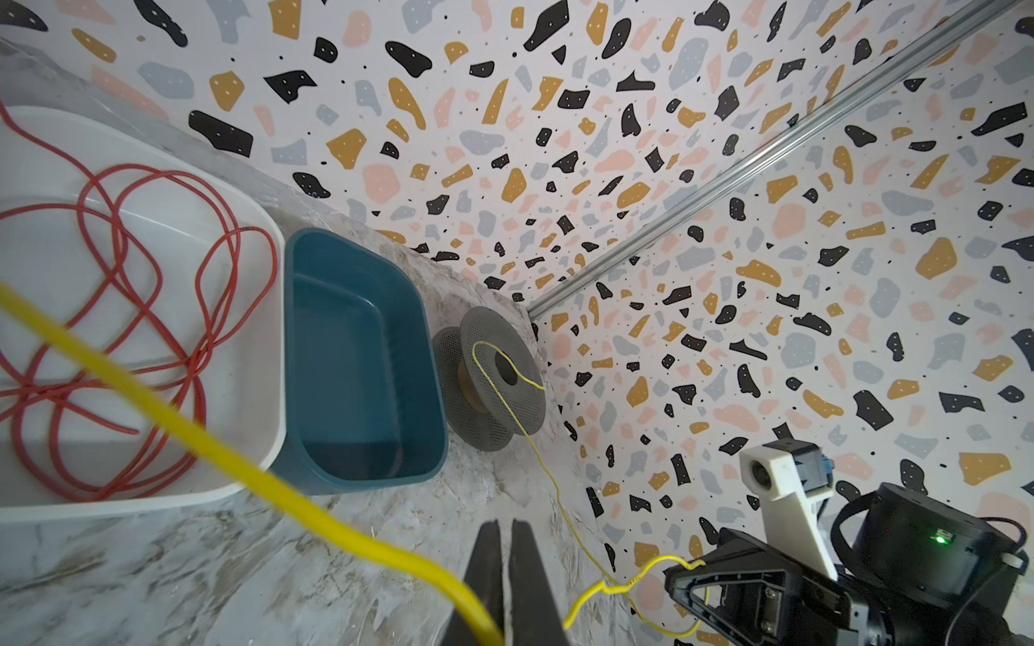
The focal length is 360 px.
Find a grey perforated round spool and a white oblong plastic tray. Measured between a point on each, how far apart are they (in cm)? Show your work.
Grey perforated round spool: pixel (475, 425), depth ≈ 53.3 cm
White oblong plastic tray: pixel (159, 209), depth ≈ 29.8 cm
Offset across the image ≈ 32.2 cm
Depth offset = 53.3 - 29.8 = 23.5 cm
Straight-line distance = √(offset across the image² + depth offset²) = √(32.2² + 23.5²) = 39.9 cm
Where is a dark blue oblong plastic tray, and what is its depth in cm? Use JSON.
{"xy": [368, 438], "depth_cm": 38.0}
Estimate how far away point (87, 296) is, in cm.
25.3
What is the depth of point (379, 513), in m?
0.36
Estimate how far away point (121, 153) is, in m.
0.27
